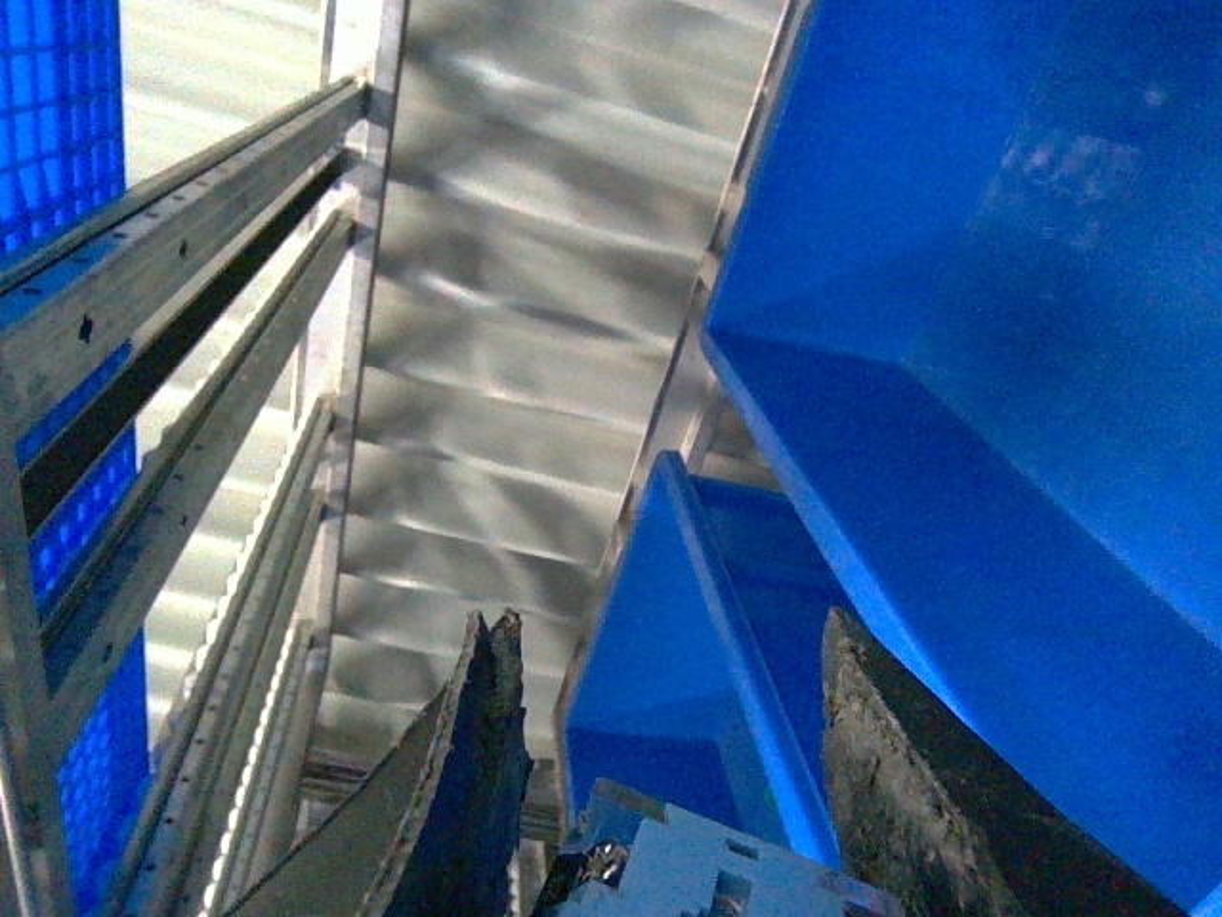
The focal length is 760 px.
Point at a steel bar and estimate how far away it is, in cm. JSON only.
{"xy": [104, 606], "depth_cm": 34.9}
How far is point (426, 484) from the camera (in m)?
1.186
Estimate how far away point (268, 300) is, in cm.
67.5
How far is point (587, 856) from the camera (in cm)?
7.8
